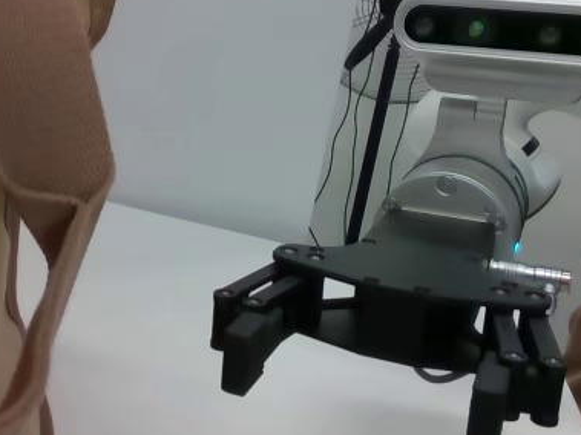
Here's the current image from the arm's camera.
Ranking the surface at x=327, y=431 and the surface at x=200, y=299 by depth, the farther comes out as the surface at x=200, y=299.
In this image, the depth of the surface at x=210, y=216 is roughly 87 cm.
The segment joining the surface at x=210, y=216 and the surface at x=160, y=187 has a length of 5 cm.
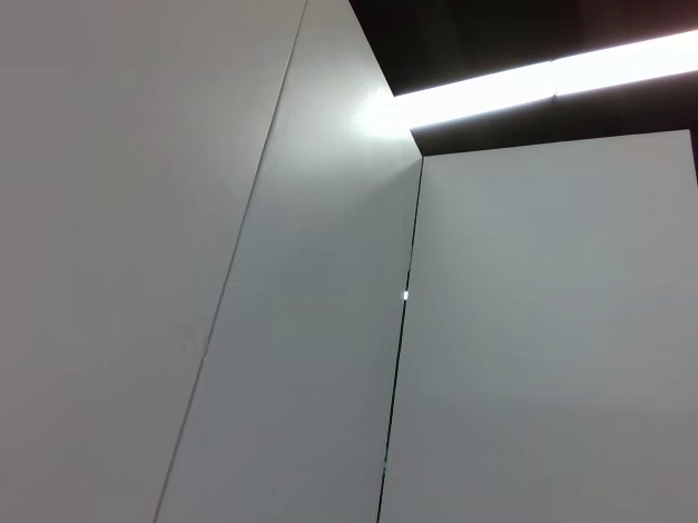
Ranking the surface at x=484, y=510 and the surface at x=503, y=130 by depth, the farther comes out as the surface at x=503, y=130.
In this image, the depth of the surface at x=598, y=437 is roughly 92 cm.
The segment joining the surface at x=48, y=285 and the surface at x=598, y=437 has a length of 75 cm.
